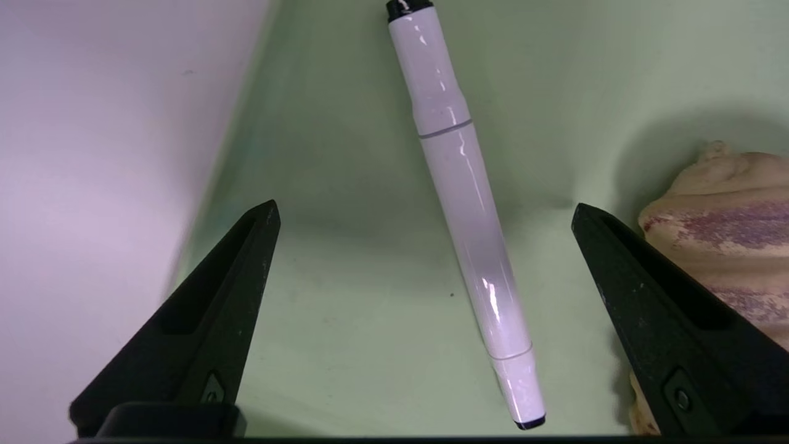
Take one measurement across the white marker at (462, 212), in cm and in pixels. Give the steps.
True size ≈ 1.6 cm
Opposite edges: (445, 218), (495, 204)
Size in the image = √((495 − 445)² + (218 − 204)²) = 52 px
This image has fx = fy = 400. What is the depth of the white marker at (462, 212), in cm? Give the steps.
Distance from the camera = focal length × true size / size in the image = 400 × 1.6 / 52 = 12.3 cm
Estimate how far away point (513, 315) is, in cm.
13.3
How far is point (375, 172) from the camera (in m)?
0.131
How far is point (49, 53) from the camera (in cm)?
12.0
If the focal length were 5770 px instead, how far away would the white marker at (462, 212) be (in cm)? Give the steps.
Distance from the camera = focal length × true size / size in the image = 5770 × 1.6 / 52 = 177.5 cm
